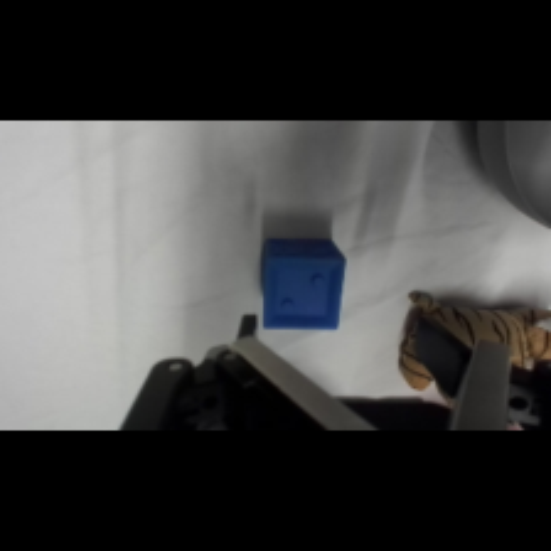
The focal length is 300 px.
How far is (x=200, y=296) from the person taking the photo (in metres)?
0.26

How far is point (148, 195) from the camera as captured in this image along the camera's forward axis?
229 mm

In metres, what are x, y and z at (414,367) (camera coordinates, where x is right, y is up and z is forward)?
(0.126, -0.081, 0.273)

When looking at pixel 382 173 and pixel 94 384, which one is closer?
pixel 382 173

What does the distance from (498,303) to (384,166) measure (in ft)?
0.55

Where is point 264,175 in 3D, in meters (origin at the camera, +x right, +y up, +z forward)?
(-0.009, 0.079, 0.227)

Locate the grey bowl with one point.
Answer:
[517, 161]

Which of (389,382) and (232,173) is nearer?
(232,173)

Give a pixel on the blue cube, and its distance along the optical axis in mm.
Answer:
(301, 284), 208 mm

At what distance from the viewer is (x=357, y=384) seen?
0.982ft

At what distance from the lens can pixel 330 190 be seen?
0.23 metres

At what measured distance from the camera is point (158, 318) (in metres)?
0.27

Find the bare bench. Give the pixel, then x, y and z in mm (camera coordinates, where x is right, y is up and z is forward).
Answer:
(124, 247), at (-124, 26, 243)

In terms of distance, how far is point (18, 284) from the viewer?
0.25 m

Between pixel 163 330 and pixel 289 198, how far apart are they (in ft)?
0.53

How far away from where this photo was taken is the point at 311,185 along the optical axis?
0.756ft

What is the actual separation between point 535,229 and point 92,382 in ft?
1.38

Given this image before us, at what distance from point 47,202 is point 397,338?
1.039 ft

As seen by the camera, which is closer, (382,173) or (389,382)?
(382,173)

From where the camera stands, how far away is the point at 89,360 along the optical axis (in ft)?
0.92
